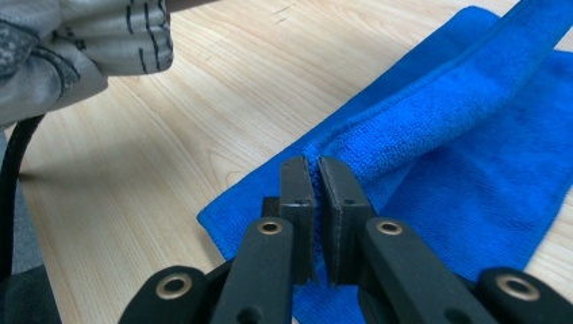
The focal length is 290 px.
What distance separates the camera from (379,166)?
0.439 ft

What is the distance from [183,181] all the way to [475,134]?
0.708 feet

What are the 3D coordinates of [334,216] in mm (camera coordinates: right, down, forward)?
(13, 14, 77)

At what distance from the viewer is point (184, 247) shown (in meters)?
0.186

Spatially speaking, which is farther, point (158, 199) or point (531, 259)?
point (158, 199)

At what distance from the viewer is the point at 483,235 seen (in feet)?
0.552

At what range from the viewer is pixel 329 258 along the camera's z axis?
0.265 feet

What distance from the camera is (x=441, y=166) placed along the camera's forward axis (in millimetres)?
199

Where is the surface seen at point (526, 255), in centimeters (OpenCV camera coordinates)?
(13.1, 5.1, 15.8)

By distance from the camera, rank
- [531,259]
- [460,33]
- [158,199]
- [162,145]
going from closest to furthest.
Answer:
[531,259]
[158,199]
[162,145]
[460,33]

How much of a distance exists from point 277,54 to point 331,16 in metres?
0.090

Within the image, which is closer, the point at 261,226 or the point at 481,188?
the point at 261,226

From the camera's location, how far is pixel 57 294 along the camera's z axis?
0.584 ft

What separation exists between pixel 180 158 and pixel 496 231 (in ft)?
0.720

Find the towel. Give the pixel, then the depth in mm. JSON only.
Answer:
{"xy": [472, 147], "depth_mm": 204}

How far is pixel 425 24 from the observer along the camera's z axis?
12.07 inches

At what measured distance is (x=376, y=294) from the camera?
0.065m

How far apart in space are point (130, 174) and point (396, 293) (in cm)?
22.8
